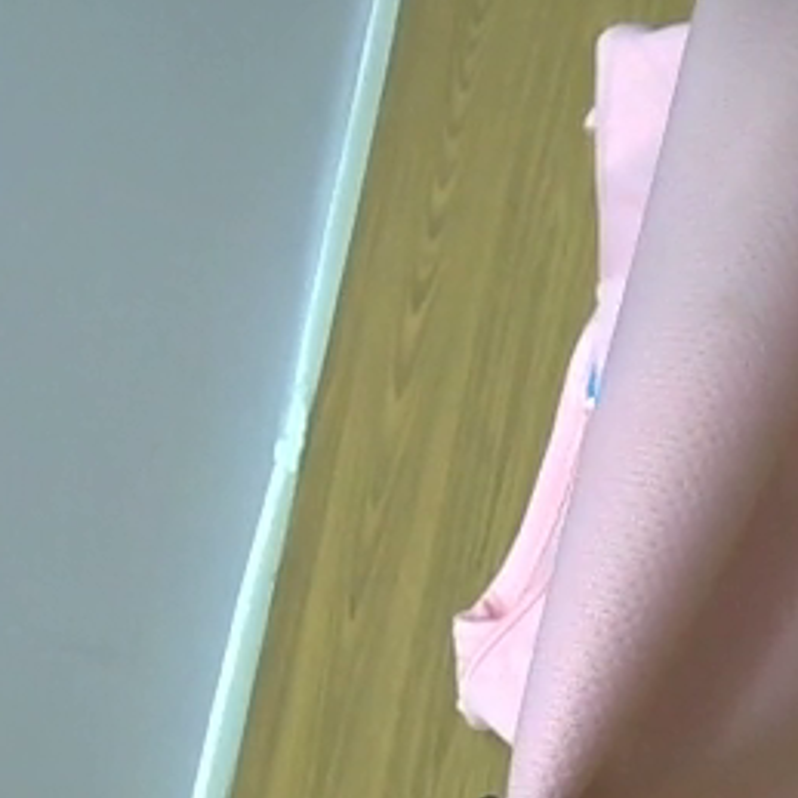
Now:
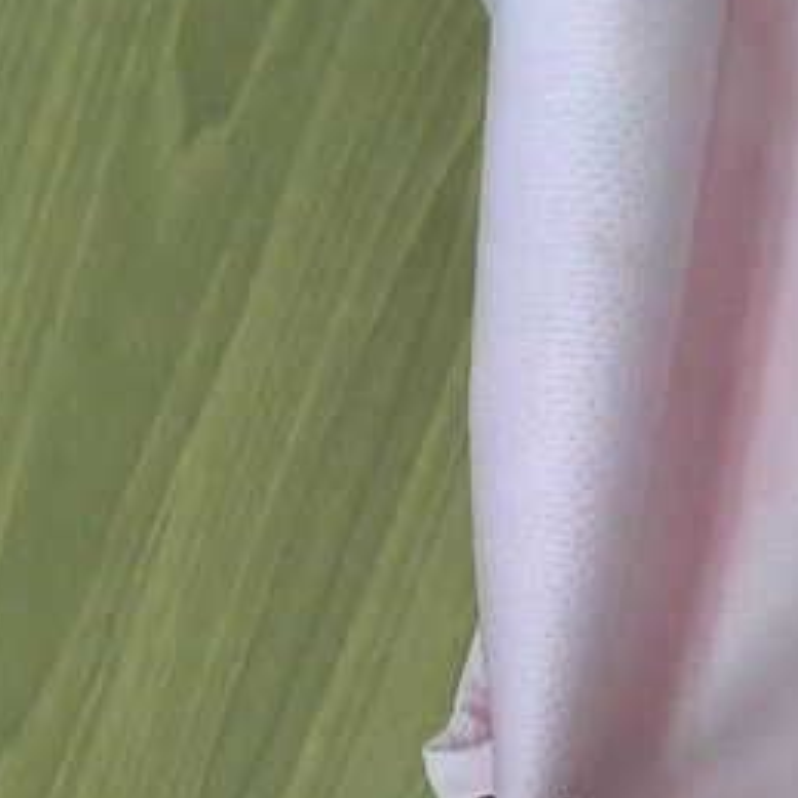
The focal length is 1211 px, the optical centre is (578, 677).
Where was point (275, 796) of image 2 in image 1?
out of view
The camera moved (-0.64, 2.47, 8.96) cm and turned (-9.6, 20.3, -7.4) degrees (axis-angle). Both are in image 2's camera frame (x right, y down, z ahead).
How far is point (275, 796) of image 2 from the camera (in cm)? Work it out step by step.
Same point in image 1: out of view, so can't triangulate
Depth by eye ≈ 24.4 cm
